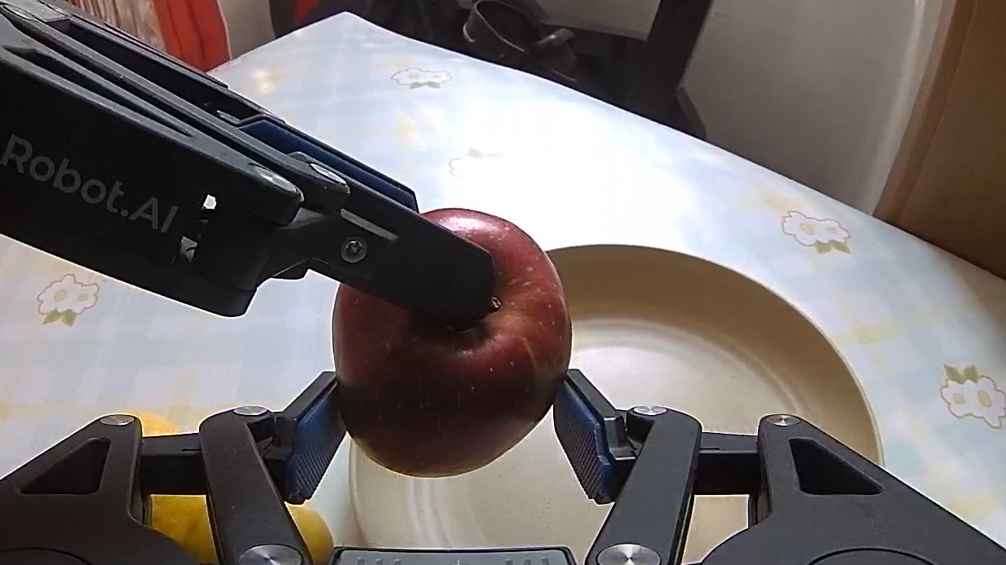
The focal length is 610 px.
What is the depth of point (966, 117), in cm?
26.6
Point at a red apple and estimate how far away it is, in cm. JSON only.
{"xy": [431, 399], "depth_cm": 11.6}
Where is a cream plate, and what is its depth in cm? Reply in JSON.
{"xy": [671, 329], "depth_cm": 25.5}
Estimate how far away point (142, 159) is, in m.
0.07
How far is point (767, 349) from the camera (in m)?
0.23
